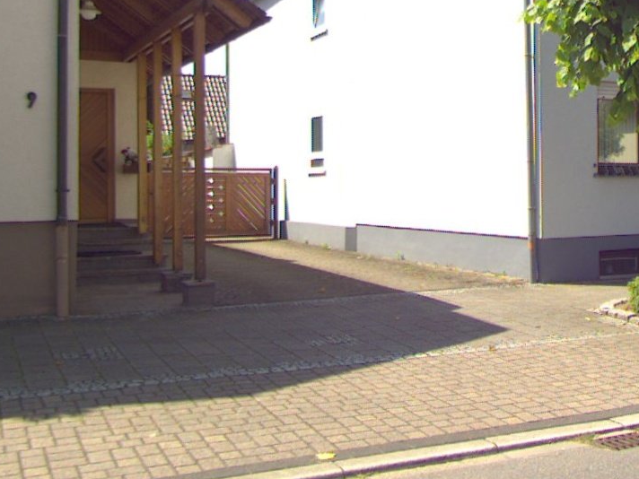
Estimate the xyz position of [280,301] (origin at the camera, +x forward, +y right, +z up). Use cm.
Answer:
(984, -39, -64)

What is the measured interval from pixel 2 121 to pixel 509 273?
6.55 m

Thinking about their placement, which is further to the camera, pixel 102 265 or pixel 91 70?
pixel 91 70

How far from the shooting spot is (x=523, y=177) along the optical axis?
12.0 metres

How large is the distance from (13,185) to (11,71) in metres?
1.14

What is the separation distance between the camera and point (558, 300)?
987cm

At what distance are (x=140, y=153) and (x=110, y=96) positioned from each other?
147 cm

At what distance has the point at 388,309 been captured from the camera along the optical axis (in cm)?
955

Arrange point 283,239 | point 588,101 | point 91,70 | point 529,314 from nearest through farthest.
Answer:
point 529,314 < point 588,101 < point 91,70 < point 283,239

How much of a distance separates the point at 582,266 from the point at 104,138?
7836 millimetres

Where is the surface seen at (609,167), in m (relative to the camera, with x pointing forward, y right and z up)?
(12.54, 4.27, 1.01)

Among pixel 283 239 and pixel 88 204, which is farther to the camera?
pixel 283 239

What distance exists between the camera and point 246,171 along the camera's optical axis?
21102 mm

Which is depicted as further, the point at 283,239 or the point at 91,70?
the point at 283,239

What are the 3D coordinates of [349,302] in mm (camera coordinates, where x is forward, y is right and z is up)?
(9818, 354, -662)

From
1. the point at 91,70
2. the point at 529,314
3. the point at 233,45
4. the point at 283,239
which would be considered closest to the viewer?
the point at 529,314

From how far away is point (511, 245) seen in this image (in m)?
12.6

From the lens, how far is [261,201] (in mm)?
21243

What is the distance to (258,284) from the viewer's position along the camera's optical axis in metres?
11.3

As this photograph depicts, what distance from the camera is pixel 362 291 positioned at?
10811mm

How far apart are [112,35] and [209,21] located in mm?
3688

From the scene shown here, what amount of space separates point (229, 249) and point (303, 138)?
4.45m

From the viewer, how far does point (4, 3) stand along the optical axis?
9530mm
